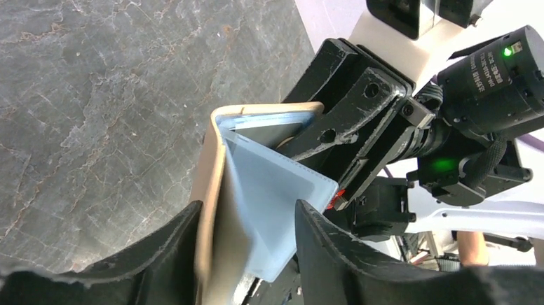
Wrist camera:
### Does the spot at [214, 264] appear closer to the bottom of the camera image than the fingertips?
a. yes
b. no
a.

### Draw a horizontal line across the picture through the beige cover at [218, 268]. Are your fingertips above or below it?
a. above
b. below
a.

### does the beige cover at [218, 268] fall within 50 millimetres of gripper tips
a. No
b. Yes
b.

